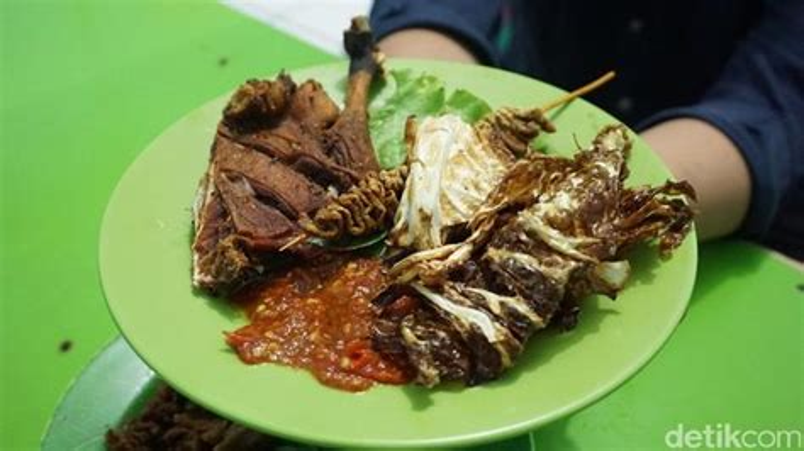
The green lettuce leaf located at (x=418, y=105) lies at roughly 545 mm from the camera.
